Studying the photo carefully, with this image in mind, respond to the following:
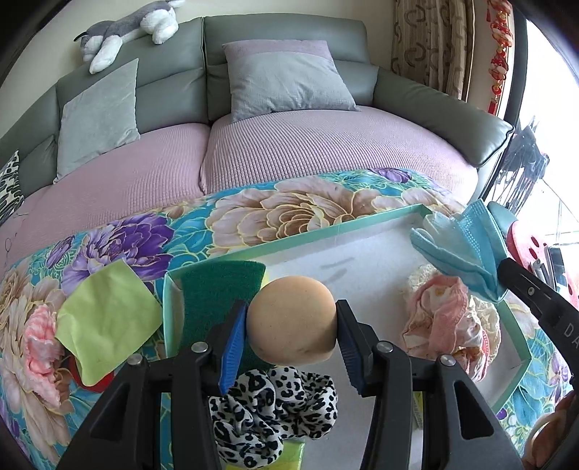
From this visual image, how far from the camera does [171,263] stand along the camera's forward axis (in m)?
0.220

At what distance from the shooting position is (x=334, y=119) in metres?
0.523

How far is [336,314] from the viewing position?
0.109 meters

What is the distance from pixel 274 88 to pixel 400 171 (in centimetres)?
45.1

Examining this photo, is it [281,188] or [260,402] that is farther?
[281,188]

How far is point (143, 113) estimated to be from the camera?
569 millimetres

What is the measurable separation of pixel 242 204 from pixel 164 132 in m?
0.550

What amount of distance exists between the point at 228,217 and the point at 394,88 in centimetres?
95.7

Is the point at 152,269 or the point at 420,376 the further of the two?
the point at 152,269

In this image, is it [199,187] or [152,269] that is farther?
[199,187]

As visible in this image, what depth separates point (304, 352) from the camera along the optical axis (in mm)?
100

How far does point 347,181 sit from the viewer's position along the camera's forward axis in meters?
0.322

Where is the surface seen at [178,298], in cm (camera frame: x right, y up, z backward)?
(-9.3, -4.2, -16.9)

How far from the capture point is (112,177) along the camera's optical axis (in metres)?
0.366

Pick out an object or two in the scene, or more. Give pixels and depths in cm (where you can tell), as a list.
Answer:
- leopard-print scrunchie [271, 408]: 10.2 cm
- green sponge [220, 285]: 16.8 cm
- plush husky [130, 28]
- lime-green cloth [108, 318]: 15.1 cm
- mint-rimmed white tray [308, 235]: 20.6 cm
- floral blanket [253, 209]: 27.5 cm

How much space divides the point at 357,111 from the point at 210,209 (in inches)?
23.72

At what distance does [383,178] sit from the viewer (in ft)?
1.082

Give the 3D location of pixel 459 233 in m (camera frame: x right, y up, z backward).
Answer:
(0.129, 0.012, -0.132)
